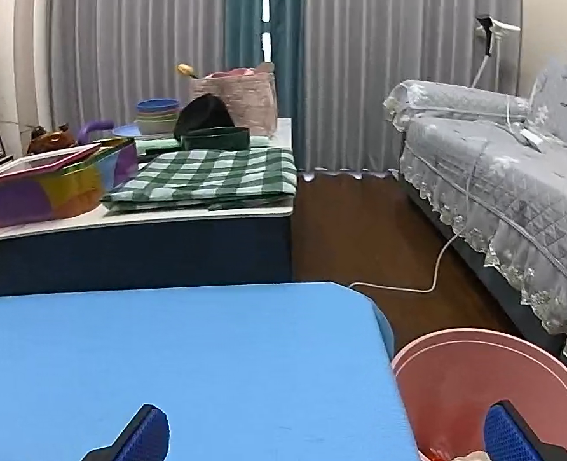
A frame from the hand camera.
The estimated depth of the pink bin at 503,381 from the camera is 43.4 cm.
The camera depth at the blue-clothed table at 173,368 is 36.5 cm.
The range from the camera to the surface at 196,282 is 51.0 cm.
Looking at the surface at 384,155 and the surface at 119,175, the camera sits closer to the surface at 119,175.
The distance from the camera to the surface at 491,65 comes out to 193.7 cm.
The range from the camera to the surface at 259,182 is 52.3 cm.
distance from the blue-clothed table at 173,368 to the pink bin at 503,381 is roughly 41.9 cm
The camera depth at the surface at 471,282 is 109.7 cm.
